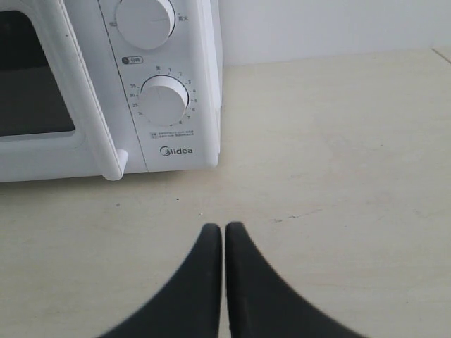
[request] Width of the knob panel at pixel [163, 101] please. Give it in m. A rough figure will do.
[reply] The knob panel at pixel [163, 101]: about 0.05 m.
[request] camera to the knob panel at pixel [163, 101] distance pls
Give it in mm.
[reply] I'd estimate 327 mm.
